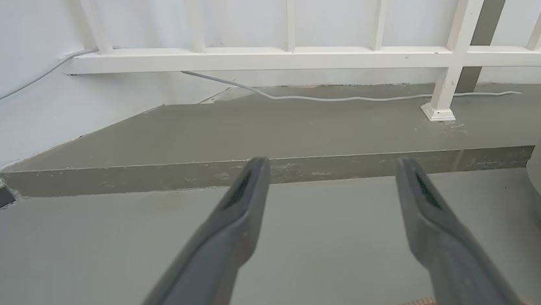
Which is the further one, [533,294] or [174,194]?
[174,194]

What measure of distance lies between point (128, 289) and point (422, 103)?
2.686 ft

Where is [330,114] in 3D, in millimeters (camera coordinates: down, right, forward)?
(-101, 160, 838)

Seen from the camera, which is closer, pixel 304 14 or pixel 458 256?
pixel 458 256

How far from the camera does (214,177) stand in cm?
74.1

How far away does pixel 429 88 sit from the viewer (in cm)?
93.0

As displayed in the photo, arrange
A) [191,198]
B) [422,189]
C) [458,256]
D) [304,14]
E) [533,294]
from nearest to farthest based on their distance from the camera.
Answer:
[458,256], [422,189], [533,294], [191,198], [304,14]

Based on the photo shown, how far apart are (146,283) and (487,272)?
2.054 feet

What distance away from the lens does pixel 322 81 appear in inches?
39.06

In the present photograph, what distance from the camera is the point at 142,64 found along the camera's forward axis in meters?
0.717

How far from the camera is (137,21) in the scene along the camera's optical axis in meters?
0.773

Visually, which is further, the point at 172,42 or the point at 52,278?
the point at 172,42

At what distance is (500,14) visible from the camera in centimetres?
80.4

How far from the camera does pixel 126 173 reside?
2.418ft

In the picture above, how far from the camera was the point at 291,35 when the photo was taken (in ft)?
2.240

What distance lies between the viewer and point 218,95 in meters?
0.946

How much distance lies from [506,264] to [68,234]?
2.816 feet

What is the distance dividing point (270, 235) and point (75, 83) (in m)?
0.531

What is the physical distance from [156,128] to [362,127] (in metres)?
0.509

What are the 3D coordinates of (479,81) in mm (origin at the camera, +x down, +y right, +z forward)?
(-228, 669, 936)

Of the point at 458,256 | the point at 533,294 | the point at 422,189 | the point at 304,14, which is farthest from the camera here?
the point at 304,14

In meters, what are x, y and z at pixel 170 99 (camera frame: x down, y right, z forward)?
(-0.145, -0.268, 0.922)

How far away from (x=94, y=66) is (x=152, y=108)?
0.203m
